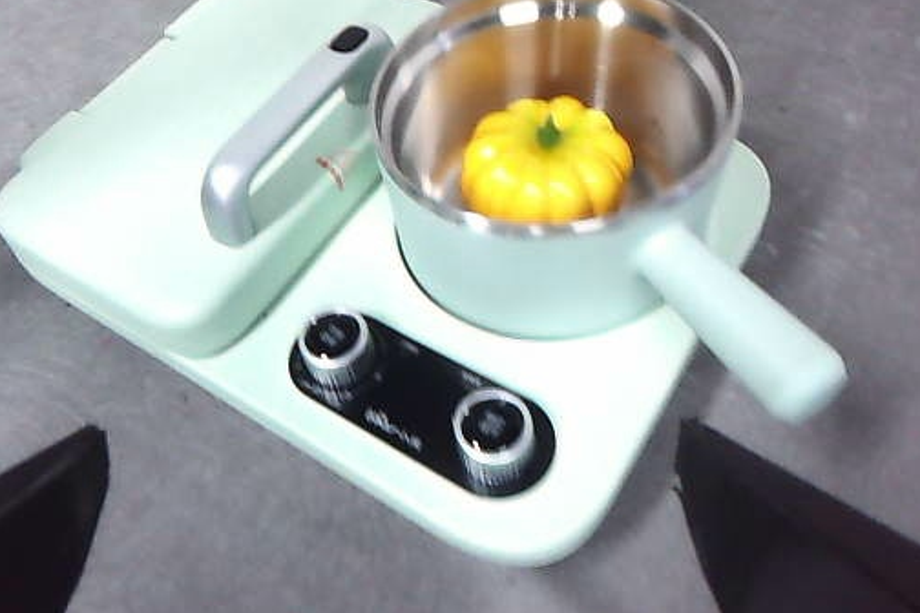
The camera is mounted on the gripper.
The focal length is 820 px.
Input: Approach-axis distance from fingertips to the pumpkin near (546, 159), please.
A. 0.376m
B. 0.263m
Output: B. 0.263m
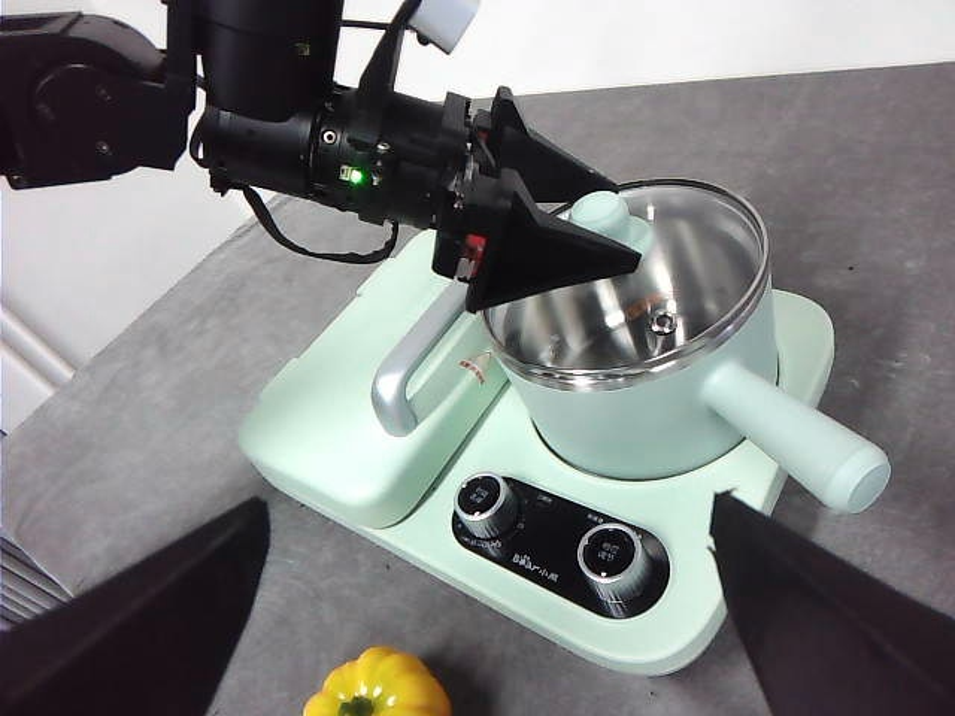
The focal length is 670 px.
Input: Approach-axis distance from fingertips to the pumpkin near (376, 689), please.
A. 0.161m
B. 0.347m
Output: A. 0.161m
